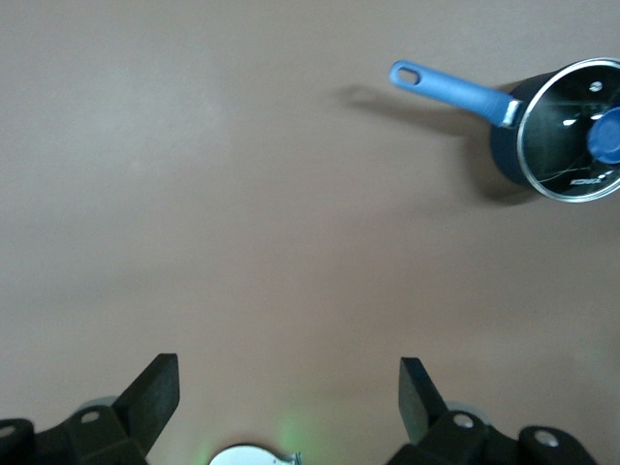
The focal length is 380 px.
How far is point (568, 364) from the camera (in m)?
0.655
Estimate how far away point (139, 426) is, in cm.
11.8
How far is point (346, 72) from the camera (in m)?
0.516
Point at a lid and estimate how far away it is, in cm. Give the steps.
Pixel: (569, 136)
Edges: (569, 66), (569, 201)
Span in the image = 201 - 66 = 135 px
Actual span ~ 16.1 cm
Distance from the camera = focal length * actual span / span in the image = 380 * 16.1 / 135 = 45.3 cm
